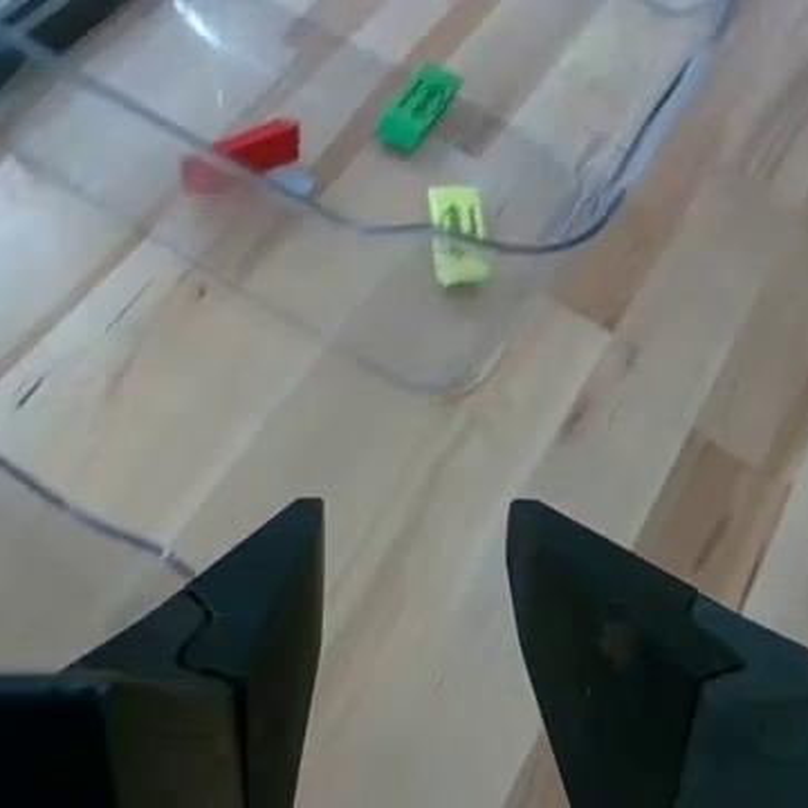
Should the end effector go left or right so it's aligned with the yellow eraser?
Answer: Right
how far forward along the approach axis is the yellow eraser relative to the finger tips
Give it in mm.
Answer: 231 mm
